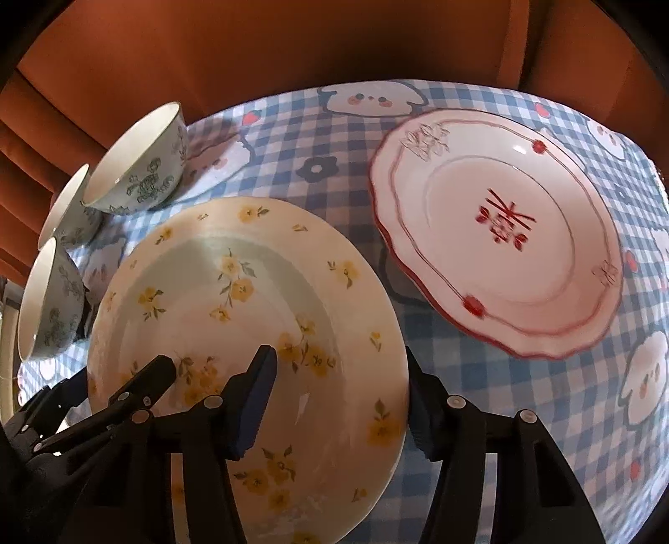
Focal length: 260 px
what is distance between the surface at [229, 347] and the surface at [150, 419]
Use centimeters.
roughly 7.3 centimeters
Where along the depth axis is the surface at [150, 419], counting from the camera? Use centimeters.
roughly 6.1 centimeters
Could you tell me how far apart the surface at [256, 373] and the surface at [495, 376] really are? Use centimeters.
roughly 11.8 centimeters
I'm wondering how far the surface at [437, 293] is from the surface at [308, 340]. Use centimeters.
roughly 6.1 centimeters
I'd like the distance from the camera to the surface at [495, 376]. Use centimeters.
roughly 11.1 centimeters
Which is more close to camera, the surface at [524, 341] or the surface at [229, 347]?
the surface at [524, 341]
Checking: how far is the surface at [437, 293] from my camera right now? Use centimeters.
roughly 10.0 centimeters
